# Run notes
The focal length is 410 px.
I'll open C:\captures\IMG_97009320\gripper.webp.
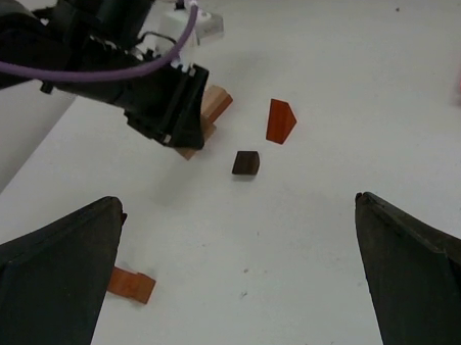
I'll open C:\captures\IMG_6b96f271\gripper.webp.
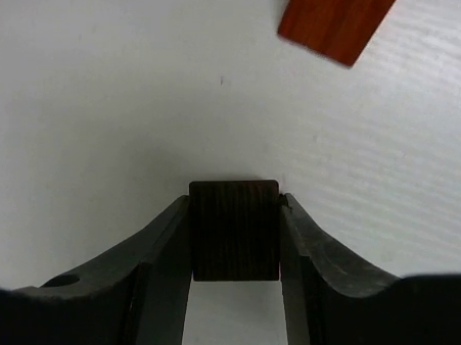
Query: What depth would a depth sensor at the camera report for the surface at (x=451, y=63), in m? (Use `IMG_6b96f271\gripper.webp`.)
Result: 0.136 meters.
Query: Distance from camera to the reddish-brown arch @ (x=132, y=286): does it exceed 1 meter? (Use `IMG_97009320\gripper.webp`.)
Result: No.
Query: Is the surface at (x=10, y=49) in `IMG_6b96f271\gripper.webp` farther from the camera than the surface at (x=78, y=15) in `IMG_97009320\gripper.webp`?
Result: No.
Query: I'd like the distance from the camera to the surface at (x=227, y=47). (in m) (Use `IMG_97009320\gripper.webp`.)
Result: 0.719 meters.
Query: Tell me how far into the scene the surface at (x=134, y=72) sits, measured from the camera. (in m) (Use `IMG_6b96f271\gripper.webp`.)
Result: 0.146 meters.
